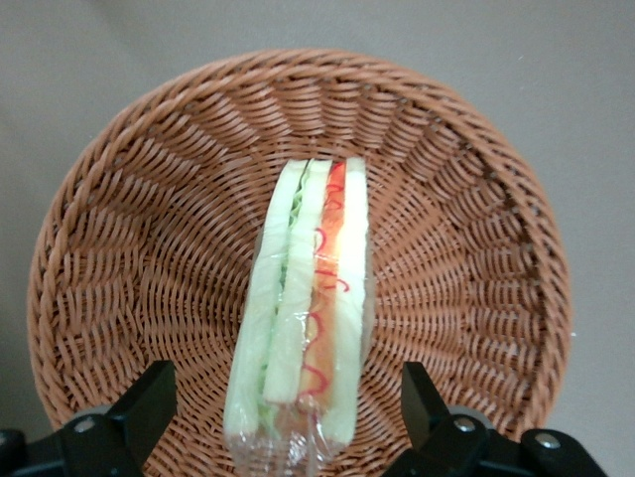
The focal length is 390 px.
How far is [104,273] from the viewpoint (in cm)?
22.7

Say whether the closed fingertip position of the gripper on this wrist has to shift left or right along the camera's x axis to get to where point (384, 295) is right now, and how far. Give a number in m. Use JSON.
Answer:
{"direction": "right", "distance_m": 0.053}

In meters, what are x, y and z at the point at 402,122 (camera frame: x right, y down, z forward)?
(0.046, -0.067, 0.213)

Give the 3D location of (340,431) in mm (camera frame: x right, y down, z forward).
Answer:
(8, 70, 143)

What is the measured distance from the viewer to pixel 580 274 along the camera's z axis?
0.271m

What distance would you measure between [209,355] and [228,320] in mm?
27

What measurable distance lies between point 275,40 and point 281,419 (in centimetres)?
21.9

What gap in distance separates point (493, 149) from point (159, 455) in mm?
263

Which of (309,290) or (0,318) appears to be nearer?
(309,290)

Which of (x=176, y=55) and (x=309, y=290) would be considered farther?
(x=176, y=55)

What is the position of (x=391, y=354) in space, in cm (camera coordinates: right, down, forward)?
(4.7, 7.3, 25.3)

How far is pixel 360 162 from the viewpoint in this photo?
214mm

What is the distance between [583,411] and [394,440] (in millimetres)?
149

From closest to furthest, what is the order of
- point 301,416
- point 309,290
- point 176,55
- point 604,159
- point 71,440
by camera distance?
point 71,440 → point 301,416 → point 309,290 → point 176,55 → point 604,159

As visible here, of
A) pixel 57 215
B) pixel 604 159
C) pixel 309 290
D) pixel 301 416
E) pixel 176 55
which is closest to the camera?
pixel 301 416

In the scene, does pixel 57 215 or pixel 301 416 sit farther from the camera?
pixel 57 215

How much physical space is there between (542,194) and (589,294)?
121mm

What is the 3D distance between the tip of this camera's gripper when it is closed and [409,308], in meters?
0.111

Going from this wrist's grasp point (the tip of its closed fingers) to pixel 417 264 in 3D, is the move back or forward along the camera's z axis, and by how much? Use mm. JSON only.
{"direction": "forward", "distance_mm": 81}

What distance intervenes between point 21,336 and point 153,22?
222 mm

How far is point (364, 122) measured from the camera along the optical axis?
0.721ft

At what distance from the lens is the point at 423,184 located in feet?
0.796

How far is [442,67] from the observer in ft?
0.820

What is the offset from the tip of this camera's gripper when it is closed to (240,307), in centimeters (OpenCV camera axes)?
(-3.9, -1.1, 8.4)

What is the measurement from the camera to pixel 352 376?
0.492 feet

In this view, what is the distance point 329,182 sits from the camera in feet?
0.649

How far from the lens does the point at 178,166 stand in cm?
22.8
